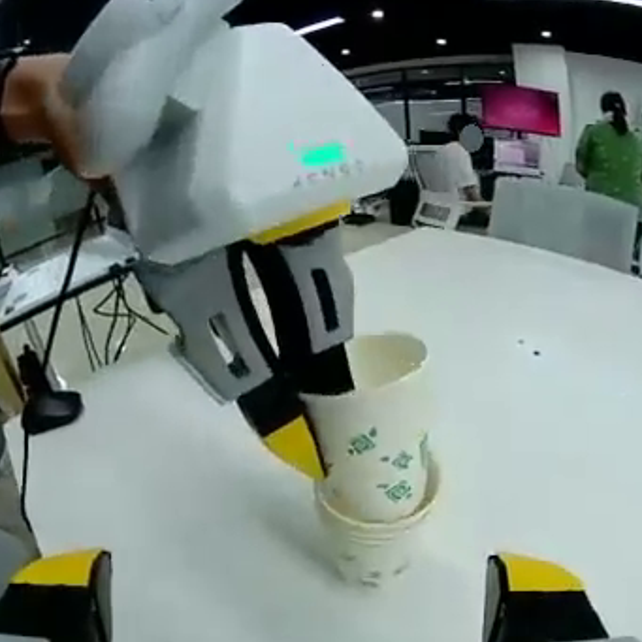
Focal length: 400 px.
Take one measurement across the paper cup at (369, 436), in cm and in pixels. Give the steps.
True size ≈ 10.1 cm
Opposite edges: (361, 337), (376, 519)
Size in pixels = √((376 - 361)² + (519 - 337)²) = 183 px
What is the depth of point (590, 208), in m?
0.777
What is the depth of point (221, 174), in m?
0.073
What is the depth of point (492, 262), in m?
0.828
